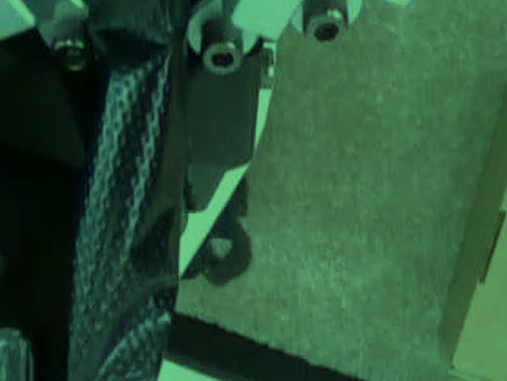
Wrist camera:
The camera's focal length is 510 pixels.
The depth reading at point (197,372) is 522 mm.
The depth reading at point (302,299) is 524 mm.
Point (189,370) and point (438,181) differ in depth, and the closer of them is point (438,181).
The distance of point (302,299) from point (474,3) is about 259 mm.
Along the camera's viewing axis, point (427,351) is 506 mm out.
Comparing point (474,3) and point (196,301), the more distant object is point (196,301).
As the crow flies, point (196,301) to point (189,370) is 61 mm.
